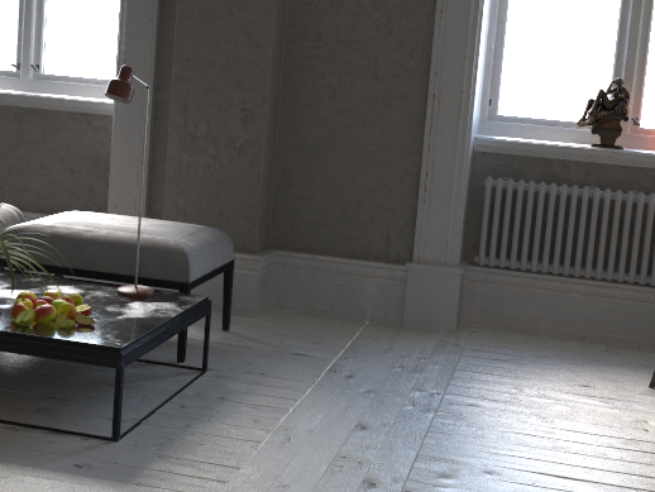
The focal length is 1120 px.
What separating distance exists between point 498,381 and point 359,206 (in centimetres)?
117

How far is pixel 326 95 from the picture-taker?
17.0ft

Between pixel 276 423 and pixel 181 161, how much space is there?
5.94 feet

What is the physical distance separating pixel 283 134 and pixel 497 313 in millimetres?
1326

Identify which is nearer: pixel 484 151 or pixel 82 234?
pixel 82 234

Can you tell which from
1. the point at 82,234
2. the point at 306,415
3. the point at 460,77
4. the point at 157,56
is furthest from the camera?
the point at 157,56

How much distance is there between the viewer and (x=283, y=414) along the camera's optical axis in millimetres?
3850

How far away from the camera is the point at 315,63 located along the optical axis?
17.0 ft

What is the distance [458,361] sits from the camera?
4.76 m

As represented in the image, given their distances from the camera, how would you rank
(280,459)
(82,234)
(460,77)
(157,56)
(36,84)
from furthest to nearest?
(36,84) > (157,56) > (460,77) > (82,234) > (280,459)

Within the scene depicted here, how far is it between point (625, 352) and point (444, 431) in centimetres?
163

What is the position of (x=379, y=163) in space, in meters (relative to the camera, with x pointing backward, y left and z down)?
(-5.18, -0.24, -0.38)

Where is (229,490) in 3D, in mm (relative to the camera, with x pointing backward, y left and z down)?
(-3164, 274, 680)

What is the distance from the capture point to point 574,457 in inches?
144

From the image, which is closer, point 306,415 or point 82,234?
point 306,415

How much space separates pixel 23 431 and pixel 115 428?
0.29 metres

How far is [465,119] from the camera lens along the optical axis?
5.04 m

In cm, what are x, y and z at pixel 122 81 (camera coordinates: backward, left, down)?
(-390, 72, -58)

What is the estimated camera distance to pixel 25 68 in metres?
5.90

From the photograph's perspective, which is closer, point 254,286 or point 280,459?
point 280,459

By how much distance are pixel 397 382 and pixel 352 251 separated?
107cm

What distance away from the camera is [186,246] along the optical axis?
4.36 m

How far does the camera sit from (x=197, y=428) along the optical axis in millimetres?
3641
